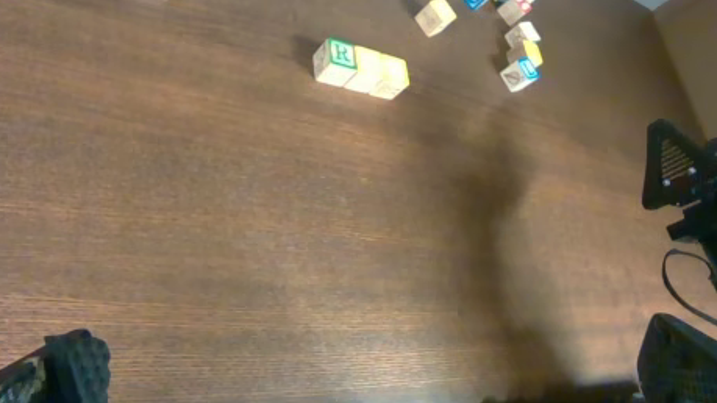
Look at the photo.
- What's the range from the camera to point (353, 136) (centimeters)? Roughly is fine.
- approx. 48cm
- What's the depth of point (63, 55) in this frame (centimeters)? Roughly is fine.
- approx. 36cm
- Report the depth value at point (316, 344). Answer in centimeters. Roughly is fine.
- approx. 39cm
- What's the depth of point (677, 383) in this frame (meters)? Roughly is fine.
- approx. 0.09m
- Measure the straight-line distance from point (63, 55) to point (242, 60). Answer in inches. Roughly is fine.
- approx. 5in
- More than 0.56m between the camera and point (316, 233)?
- no
